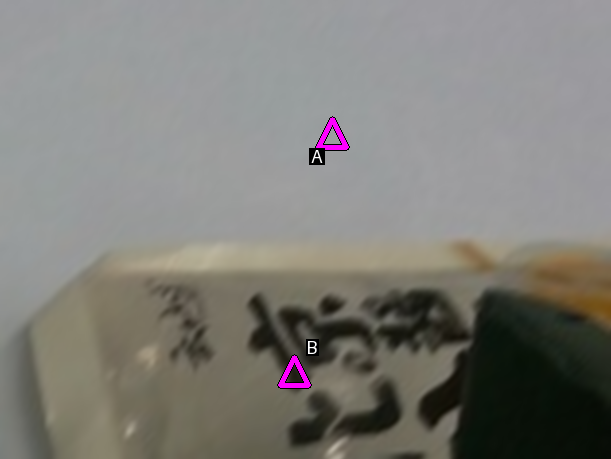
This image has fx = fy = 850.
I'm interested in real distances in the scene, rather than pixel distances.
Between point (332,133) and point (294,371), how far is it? 7.8cm
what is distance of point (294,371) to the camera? 12.5cm
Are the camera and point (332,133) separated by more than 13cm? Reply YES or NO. YES
